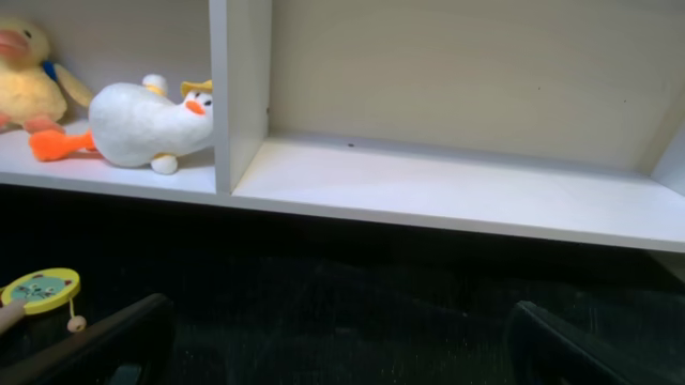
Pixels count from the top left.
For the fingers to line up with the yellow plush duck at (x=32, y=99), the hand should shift 31.4 centimetres left.
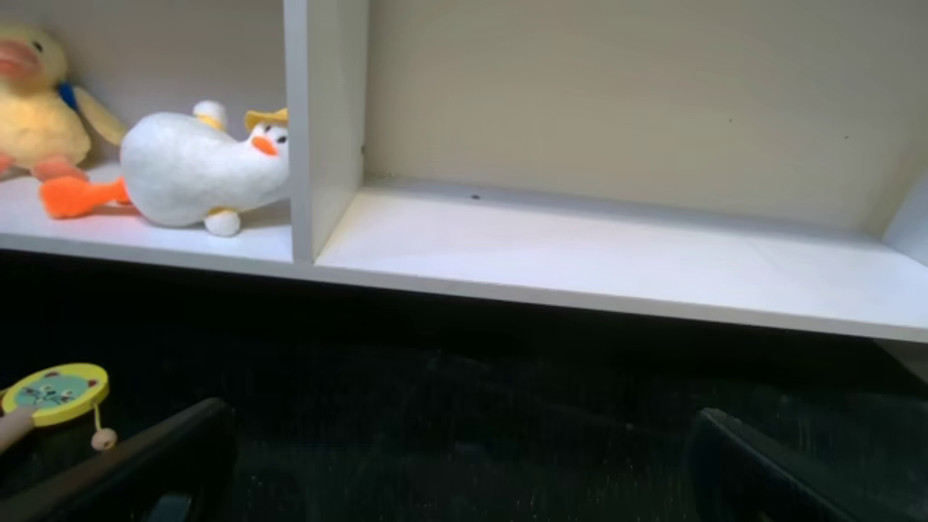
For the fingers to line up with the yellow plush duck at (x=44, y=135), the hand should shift 31.4 centimetres left.
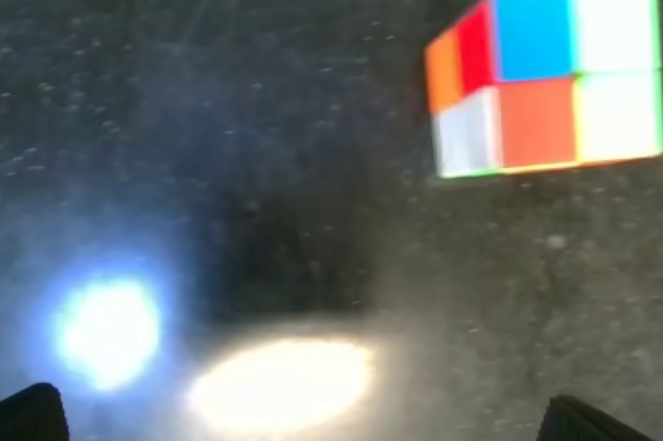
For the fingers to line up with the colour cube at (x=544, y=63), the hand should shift 6.6 centimetres right.
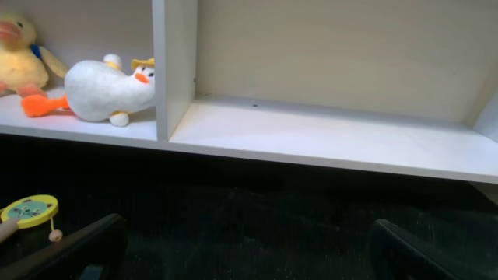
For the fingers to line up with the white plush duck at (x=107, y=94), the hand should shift 17.2 centimetres left.
